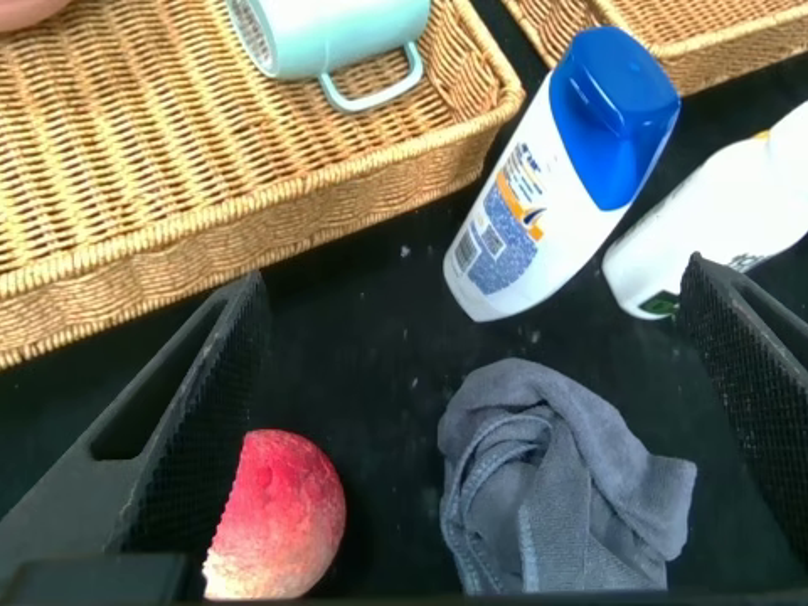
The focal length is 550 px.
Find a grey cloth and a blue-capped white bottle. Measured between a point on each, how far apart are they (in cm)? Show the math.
Grey cloth: pixel (566, 504), depth ≈ 21.9 cm
Blue-capped white bottle: pixel (584, 148), depth ≈ 18.7 cm
Difference in the image plane ≈ 13.4 cm
Depth difference = 21.9 − 18.7 = 3.2 cm
Total distance = √(difference in the image plane² + depth difference²) = √(13.4² + 3.2²) = 13.8 cm
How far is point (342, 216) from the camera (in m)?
0.292
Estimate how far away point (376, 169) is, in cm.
26.0
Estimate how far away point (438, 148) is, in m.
0.285
